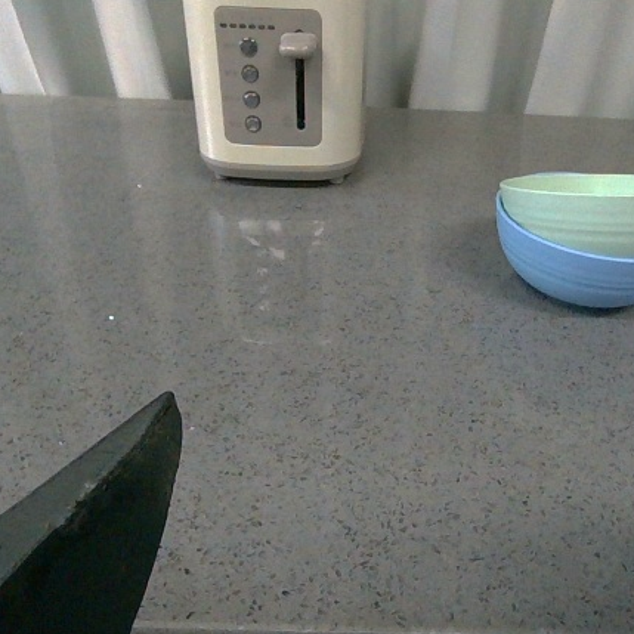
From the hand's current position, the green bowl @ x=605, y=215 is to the right.
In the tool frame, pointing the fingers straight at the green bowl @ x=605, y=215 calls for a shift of 0.131 metres right and 0.064 metres down.
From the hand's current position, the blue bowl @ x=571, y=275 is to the right.
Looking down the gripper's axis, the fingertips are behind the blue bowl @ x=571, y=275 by 0.240 metres.
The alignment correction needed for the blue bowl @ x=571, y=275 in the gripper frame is 0.117 metres right and 0.103 metres down.
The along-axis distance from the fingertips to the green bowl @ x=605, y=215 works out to 0.241 metres.
